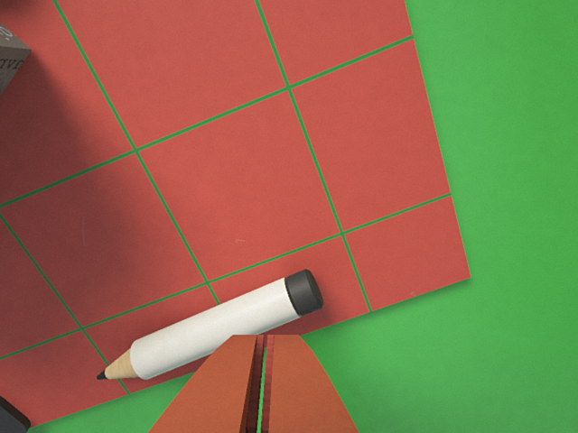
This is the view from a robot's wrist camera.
| viewer distance to the spot at <135, 333> | 14 cm. |
| the marker at <219, 327> camera distance | 13 cm. |
| the spot at <471, 400> depth value | 16 cm. |
| depth reading for the spot at <521, 155> | 13 cm. |
